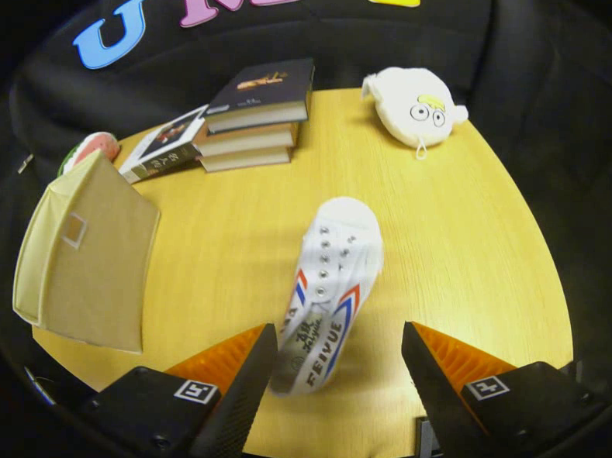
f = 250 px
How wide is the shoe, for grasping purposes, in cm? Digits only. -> 6.9
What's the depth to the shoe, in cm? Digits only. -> 23.4
